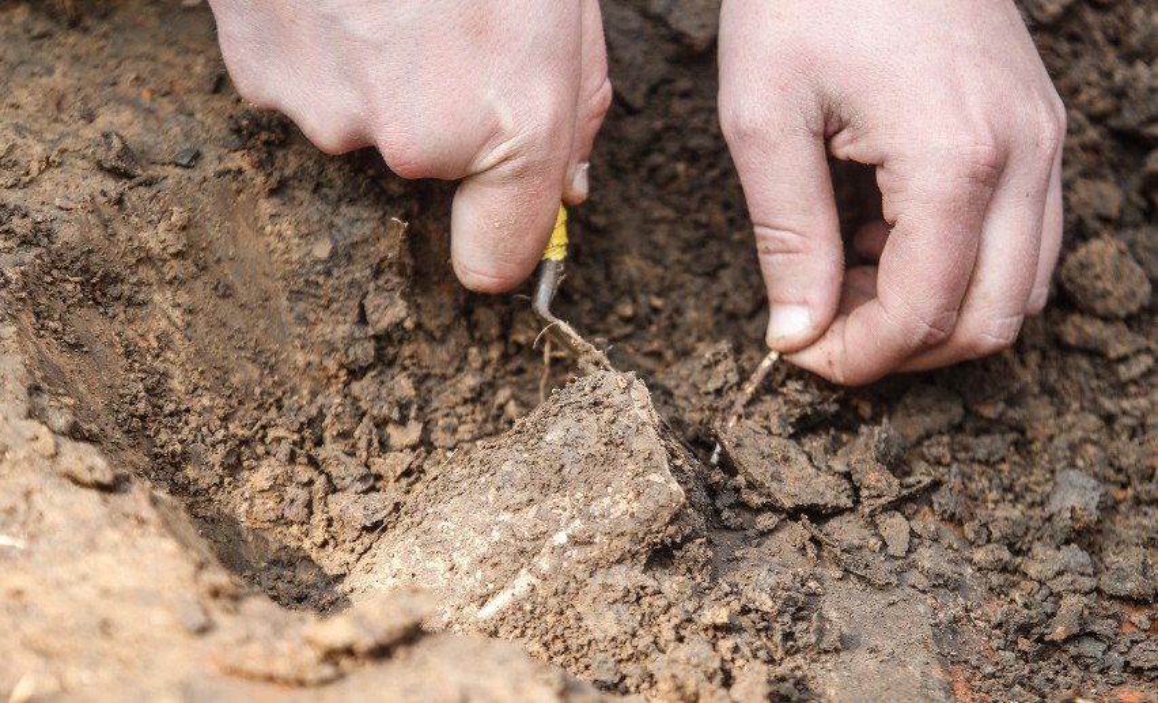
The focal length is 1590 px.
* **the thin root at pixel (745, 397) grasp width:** 0.3 cm
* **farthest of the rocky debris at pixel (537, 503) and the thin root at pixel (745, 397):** the thin root
